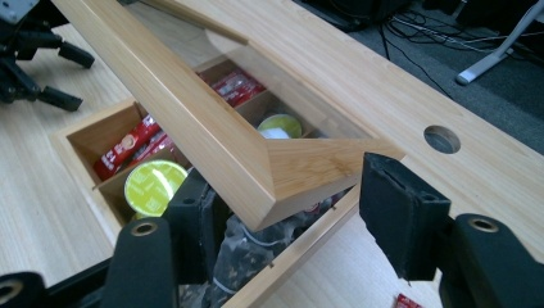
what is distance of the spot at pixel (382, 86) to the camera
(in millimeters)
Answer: Close to 433 mm.
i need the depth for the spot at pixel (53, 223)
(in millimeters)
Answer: It's roughly 279 mm from the lens.
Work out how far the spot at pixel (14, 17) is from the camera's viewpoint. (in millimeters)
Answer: 318 mm, roughly.
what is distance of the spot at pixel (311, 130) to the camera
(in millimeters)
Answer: It's roughly 292 mm from the lens.
